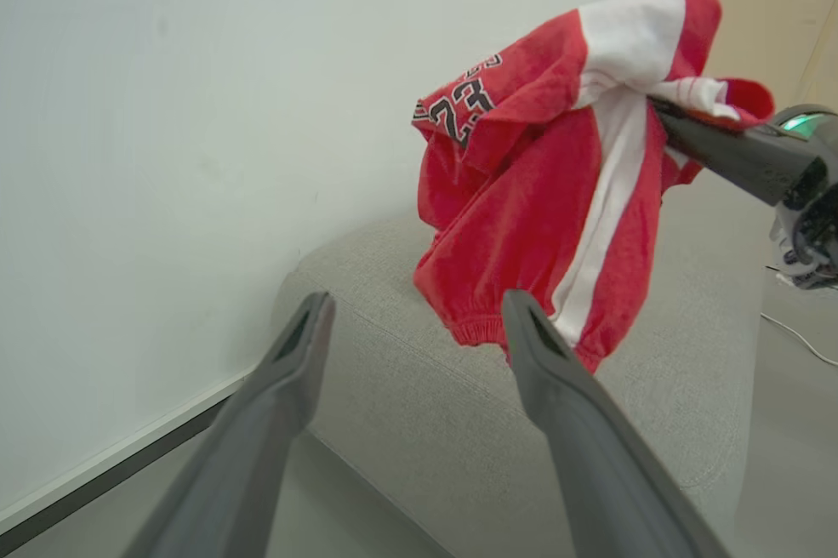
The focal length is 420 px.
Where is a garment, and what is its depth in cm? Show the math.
Pixel: (553, 167)
Edge pixels: (455, 79), (657, 214)
Size in the image = sqrt((657 - 455)^2 + (214 - 79)^2) = 243 px
Real size: about 11.3 cm
Distance from the camera = focal length * real size / size in the image = 420 * 11.3 / 243 = 19.5 cm
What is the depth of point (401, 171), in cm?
85.4
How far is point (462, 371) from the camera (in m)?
0.41
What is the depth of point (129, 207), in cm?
50.4
